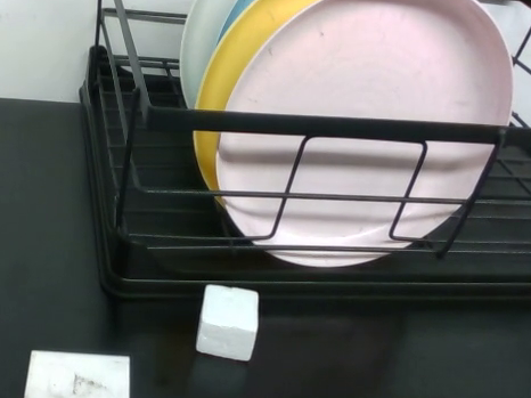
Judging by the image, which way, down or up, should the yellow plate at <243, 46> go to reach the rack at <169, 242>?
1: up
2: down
2
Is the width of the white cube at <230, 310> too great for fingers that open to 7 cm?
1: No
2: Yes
1
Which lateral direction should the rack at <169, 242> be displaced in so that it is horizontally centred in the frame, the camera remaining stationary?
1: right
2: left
1
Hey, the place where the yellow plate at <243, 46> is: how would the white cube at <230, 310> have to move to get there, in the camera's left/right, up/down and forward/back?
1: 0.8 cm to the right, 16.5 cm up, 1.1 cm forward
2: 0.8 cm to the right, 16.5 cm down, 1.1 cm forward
1
